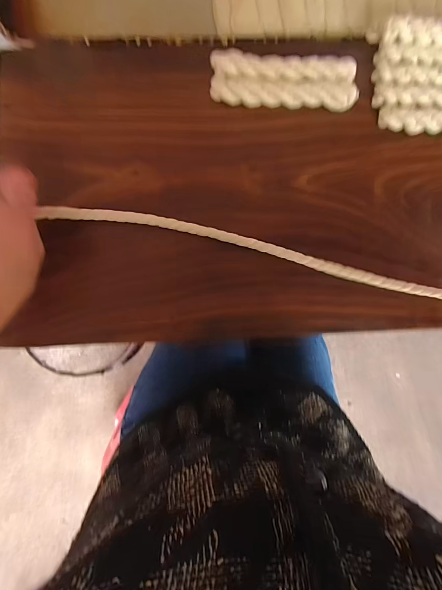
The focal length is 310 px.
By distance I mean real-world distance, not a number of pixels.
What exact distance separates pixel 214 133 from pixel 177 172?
62mm

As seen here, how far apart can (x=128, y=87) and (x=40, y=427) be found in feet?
3.756

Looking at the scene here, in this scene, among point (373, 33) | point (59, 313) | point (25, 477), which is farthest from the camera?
point (25, 477)

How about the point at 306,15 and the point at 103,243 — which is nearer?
the point at 103,243

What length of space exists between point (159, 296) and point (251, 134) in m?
0.211

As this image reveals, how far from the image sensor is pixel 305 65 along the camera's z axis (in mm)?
343

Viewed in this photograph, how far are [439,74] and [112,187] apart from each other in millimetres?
388

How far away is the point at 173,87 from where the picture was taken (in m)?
0.357

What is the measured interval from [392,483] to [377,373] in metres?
0.385

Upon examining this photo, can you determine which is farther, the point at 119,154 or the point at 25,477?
the point at 25,477

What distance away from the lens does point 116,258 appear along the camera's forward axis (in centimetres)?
33.5

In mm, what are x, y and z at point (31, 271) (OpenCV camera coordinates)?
(-175, -22, 288)

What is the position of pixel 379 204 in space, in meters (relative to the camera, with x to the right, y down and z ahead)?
(0.186, -0.106, 0.365)

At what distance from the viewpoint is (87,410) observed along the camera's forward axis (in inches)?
42.99

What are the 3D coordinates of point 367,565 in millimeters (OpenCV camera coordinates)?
(66, 121, 139)

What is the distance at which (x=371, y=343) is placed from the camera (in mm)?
1205

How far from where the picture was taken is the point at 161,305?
0.337 meters

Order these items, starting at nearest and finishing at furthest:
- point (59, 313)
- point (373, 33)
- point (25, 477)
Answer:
point (59, 313) < point (373, 33) < point (25, 477)

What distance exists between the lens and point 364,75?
0.361 m

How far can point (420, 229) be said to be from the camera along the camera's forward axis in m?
0.369

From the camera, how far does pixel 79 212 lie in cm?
32.8

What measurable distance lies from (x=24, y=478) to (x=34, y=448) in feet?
0.345
